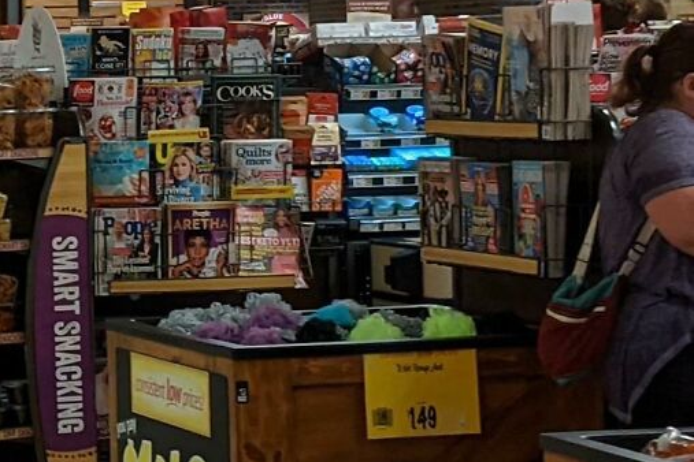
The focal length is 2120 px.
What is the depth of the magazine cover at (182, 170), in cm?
747.7
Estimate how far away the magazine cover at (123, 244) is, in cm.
727.0
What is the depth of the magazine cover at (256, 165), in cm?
753.1
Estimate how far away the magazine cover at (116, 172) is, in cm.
734.0
